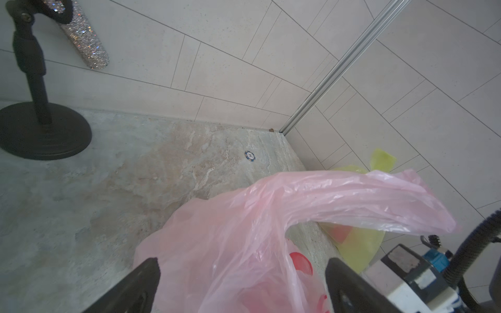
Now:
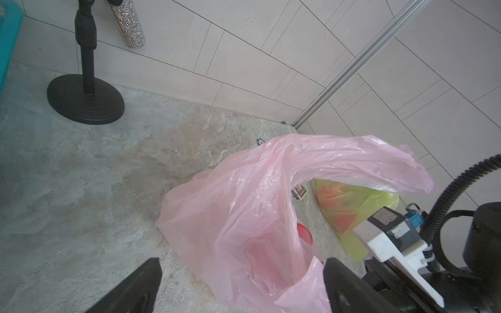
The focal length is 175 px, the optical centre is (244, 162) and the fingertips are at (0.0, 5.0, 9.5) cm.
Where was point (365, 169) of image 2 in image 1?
[370, 207]
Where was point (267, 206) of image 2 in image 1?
[259, 257]
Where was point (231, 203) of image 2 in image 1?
[214, 265]
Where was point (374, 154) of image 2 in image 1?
[381, 192]
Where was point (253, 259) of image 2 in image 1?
out of view
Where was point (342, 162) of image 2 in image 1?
[343, 203]
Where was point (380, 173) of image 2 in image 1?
[389, 209]
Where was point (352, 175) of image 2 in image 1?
[356, 215]
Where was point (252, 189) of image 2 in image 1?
[238, 244]
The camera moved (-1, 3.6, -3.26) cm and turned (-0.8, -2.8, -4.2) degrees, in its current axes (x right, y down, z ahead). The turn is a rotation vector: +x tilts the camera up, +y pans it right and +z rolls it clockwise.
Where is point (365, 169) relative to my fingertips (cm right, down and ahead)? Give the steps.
In image 1: (370, 207)
Lens distortion: small
Corrected for the turn = (370, 207) rotated by (0.8, 2.8, 4.2) degrees = (379, 216)
Disparity in y = 216 − 169 = 47 px
Pixels from centre = 216 − 162 = 54 px
Depth = (focal length × move down − pixels from centre × move ahead) / disparity = (175 × 3.6 − 54 × (-3.26)) / 47 = (630 − (-176.04)) / 47 = 806.04 / 47 = 17.1 cm
Right of the camera = (x − centre x) × depth / focal length = (365 − 244) × 17.1 / 175 = 11.8 cm
Down from the camera = (y − centre y) × depth / focal length = (169 − 162) × 17.1 / 175 = 0.7 cm
From the fingertips = (right, down, depth) − fingertips = (11.8, 0.7, 17.1) − (0.0, 5.0, 9.5) = (11.8, -4.3, 7.6) cm
Between the fingers? no
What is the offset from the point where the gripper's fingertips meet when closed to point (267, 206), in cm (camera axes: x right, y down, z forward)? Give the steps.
In image 1: (259, 257)
Lens distortion: small
Corrected for the turn = (259, 257) rotated by (0.8, 2.8, 4.2) degrees = (261, 255)
Disparity in y = 255 − 206 = 49 px
Pixels from centre = 255 − 162 = 93 px
Depth = (focal length × move down − pixels from centre × move ahead) / disparity = (175 × 3.6 − 93 × (-3.26)) / 49 = (630 − (-303.18)) / 49 = 933.18 / 49 = 19.0 cm
Right of the camera ≈ 2.6 cm
Down from the camera ≈ 4.4 cm
From the fingertips = (right, down, depth) − fingertips = (2.6, 4.4, 19.0) − (0.0, 5.0, 9.5) = (2.6, -0.6, 9.5) cm
Between the fingers? no
